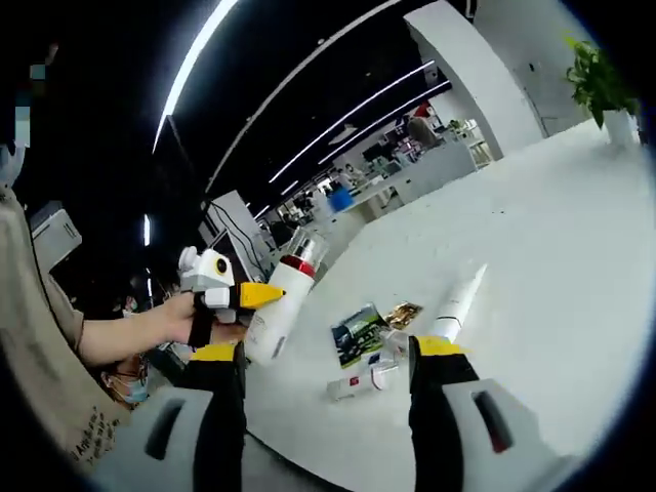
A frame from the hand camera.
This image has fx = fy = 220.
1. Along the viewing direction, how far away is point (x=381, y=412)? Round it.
0.2 m
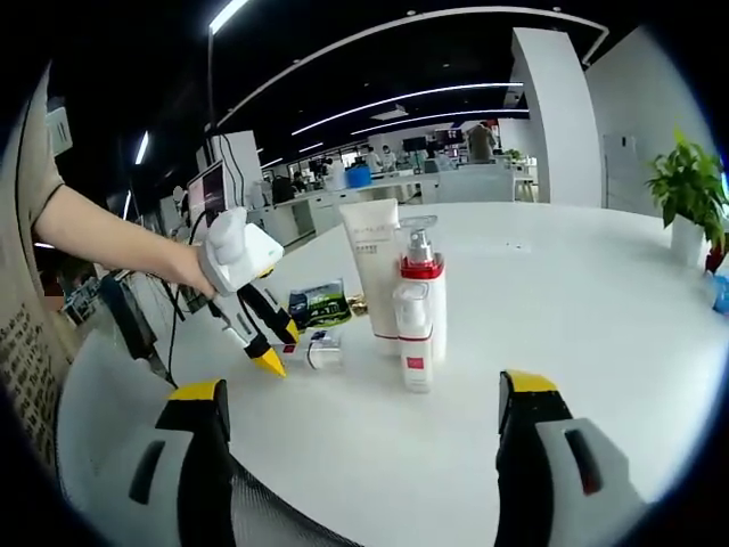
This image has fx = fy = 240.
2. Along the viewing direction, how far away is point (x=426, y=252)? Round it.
0.2 m
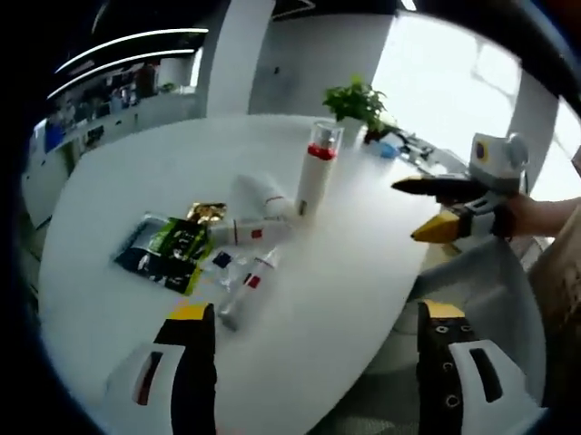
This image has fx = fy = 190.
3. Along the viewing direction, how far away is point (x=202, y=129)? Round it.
0.7 m
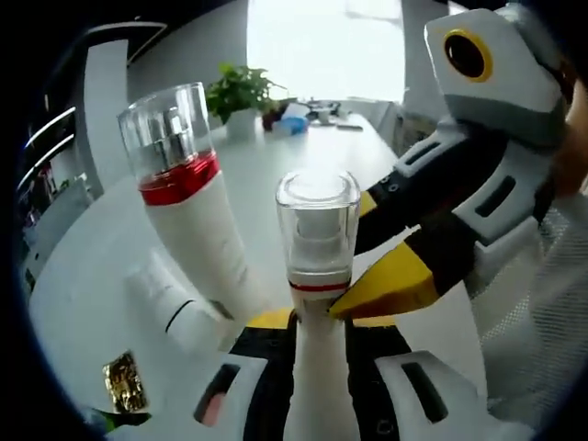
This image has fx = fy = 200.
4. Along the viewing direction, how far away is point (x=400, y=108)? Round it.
1.6 m
